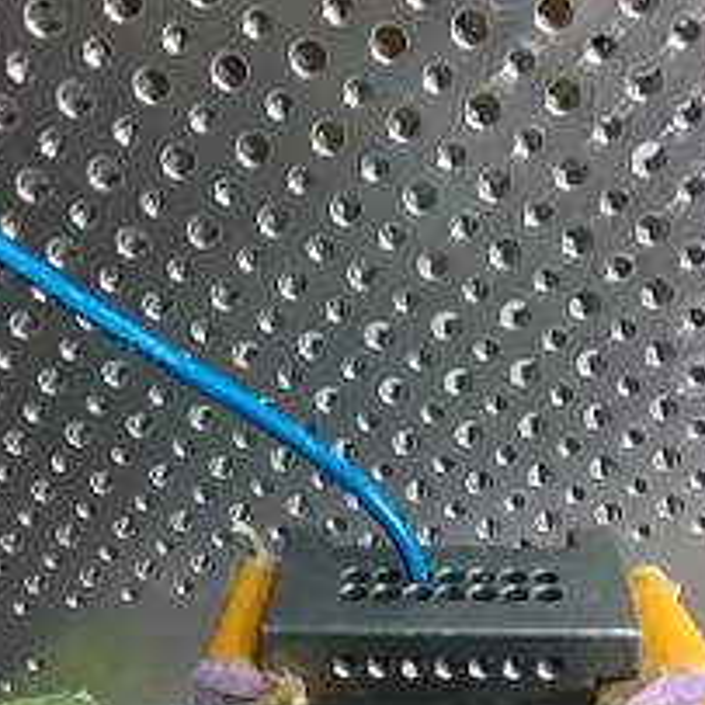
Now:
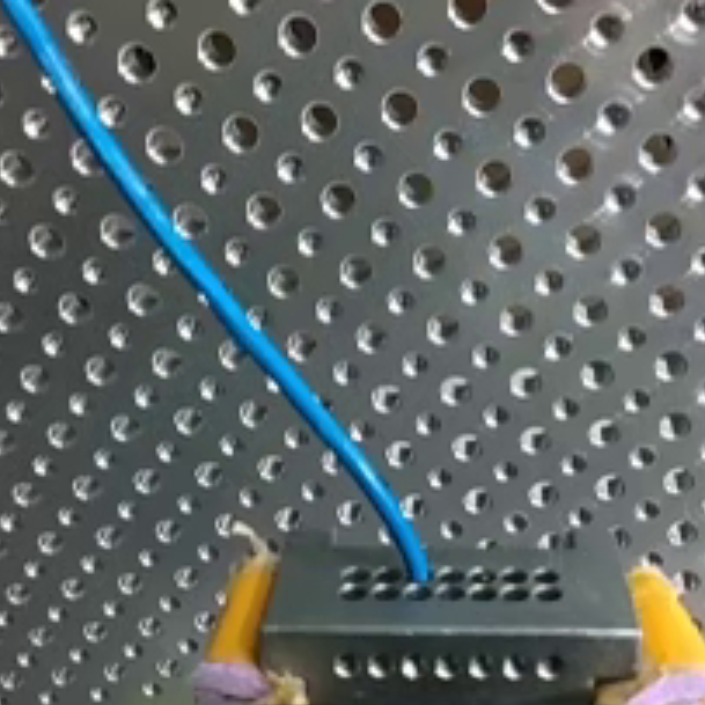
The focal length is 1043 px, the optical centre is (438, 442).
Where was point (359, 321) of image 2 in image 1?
[259, 202]
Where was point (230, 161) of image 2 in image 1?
[113, 31]
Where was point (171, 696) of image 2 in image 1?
[96, 606]
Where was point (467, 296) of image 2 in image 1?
[368, 173]
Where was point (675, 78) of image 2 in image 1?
out of view
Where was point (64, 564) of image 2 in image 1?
out of view
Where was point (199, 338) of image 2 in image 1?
[95, 226]
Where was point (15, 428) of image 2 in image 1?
out of view
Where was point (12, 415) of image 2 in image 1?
out of view
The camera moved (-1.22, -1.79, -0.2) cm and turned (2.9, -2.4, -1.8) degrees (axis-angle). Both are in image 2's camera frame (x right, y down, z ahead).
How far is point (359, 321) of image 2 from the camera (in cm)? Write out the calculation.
Same point in image 1: (259, 202)
Lens distortion: small
With the camera's turn undone = (259, 202) rotated by (-2.9, 2.4, 1.8) degrees = (312, 254)
Disparity in y = 254 - 321 = -67 px
Pixels from centre = 254 - 442 = -188 px
Depth = (focal length * move down - pixels from centre * move ahead) / disparity = (1043 * (-1.79) - (-188) * (-0.2)) / (-67) = (-1866.97 - 37.6) / (-67) = -1904.57 / (-67) = 28.4 cm
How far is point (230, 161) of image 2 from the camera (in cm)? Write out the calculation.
Same point in image 1: (113, 31)
Lens distortion: small
With the camera's turn undone = (113, 31) rotated by (-2.9, 2.4, 1.8) degrees = (178, 86)
Disparity in y = 86 - 161 = -75 px
Pixels from centre = 86 - 442 = -356 px
Depth = (focal length * move down - pixels from centre * move ahead) / disparity = (1043 * (-1.79) - (-356) * (-0.2)) / (-75) = (-1866.97 - 71.2) / (-75) = -1938.17 / (-75) = 25.8 cm
